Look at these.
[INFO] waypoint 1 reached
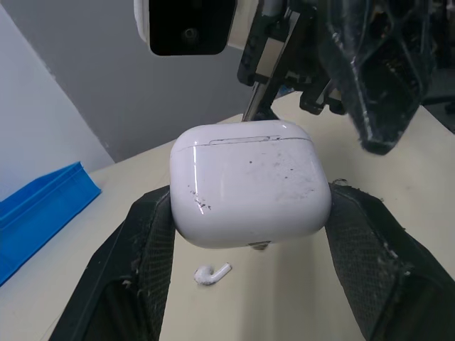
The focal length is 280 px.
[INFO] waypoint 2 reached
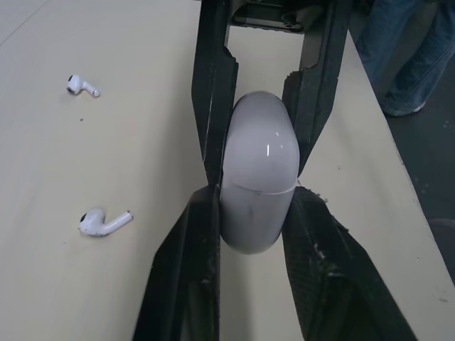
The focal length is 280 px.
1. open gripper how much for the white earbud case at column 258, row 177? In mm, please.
Approx. 19 mm
